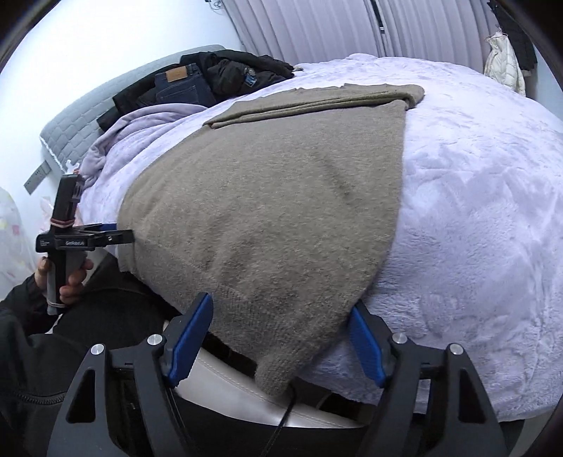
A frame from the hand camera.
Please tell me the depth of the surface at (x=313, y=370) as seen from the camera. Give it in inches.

around 4.5 in

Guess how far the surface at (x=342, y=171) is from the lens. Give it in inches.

around 5.6 in

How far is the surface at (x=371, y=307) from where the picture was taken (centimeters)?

around 10.4 cm

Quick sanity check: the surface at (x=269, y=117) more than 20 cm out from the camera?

yes

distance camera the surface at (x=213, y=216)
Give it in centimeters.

around 16.7 cm

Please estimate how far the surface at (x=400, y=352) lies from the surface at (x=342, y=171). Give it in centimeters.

around 12.1 cm

